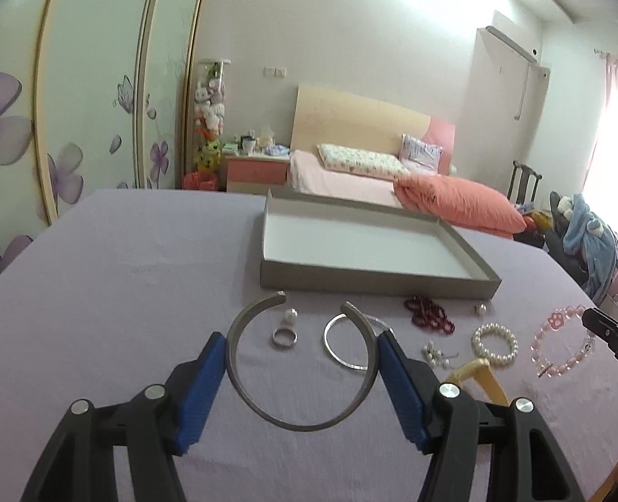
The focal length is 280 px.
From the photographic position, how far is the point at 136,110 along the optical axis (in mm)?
1136

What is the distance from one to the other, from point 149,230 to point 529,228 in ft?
8.72

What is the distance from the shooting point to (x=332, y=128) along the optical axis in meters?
2.12

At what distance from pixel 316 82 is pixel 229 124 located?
0.78 m

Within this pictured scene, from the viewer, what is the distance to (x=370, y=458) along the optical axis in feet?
0.49

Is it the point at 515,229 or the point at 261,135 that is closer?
the point at 515,229

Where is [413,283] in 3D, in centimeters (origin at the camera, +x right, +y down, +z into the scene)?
(12.0, 3.7, 30.3)

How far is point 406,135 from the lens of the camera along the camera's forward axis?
84.68 inches

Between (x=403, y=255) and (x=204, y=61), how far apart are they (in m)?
2.16

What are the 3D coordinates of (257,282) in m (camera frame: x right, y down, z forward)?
(-0.055, 0.033, 0.296)

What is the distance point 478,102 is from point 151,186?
116.76 inches

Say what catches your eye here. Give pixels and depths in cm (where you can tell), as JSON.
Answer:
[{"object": "open cuff", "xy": [304, 421]}, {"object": "tray", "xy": [462, 245], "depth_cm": 42.4}]

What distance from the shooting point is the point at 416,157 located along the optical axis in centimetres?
217.1

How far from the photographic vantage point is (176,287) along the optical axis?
0.869ft

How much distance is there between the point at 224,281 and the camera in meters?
0.29

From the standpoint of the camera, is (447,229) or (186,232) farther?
(447,229)

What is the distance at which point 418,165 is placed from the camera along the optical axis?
2170mm

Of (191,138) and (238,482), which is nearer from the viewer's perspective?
(238,482)
